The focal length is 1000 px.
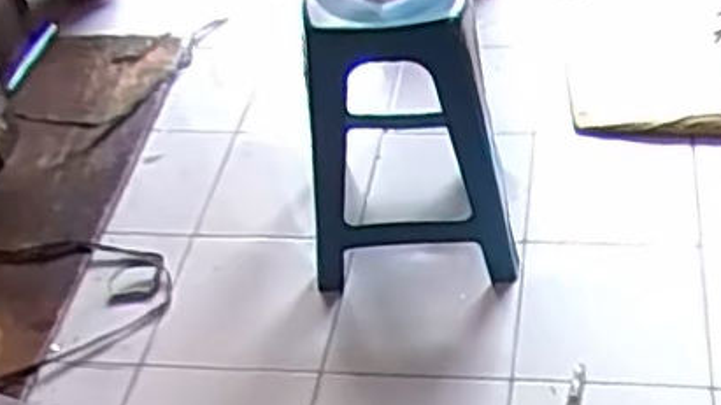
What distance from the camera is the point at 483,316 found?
165.0cm

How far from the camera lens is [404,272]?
1.780 metres

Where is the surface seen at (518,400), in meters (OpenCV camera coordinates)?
(0.245, 0.308, 1.522)

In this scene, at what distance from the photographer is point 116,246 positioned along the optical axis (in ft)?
6.359

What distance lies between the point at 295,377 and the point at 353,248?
0.248 metres

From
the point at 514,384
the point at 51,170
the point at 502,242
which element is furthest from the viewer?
the point at 51,170

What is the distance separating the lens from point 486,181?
66.30 inches

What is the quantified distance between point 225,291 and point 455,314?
0.437 m

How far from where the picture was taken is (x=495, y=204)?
1.679 metres

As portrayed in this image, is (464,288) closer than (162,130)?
Yes

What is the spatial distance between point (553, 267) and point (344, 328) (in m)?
0.389

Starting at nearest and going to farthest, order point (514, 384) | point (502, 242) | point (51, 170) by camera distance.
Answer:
point (514, 384) → point (502, 242) → point (51, 170)

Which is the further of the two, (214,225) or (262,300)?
(214,225)

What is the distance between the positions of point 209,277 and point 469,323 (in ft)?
1.598

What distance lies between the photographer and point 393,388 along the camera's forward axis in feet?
5.219

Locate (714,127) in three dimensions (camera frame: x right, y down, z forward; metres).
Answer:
(0.677, -0.145, 1.863)

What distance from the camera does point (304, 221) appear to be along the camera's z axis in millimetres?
2142

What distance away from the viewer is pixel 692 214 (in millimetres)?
1762

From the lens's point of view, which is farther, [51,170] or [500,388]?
[51,170]

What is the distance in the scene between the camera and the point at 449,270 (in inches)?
68.11

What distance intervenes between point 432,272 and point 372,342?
0.660 ft

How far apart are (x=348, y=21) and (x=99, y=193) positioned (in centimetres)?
79.3

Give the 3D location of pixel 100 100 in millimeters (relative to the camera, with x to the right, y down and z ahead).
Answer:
(-601, -234, 2418)
